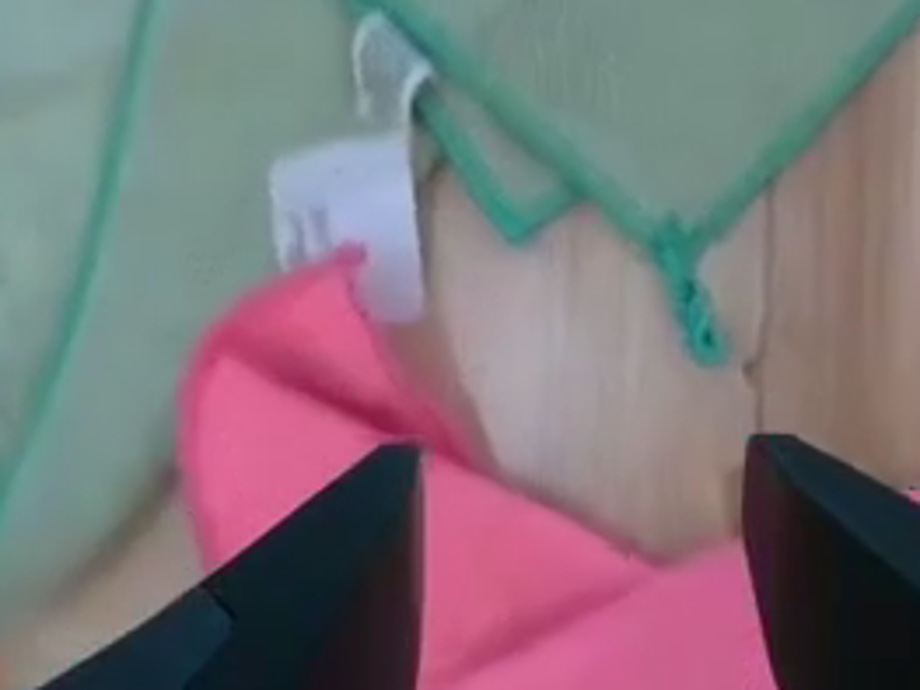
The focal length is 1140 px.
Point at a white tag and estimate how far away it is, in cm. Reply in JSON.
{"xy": [341, 208], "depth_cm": 28.4}
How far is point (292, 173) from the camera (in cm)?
28.6
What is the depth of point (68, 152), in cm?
31.8
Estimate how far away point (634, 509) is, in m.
0.273
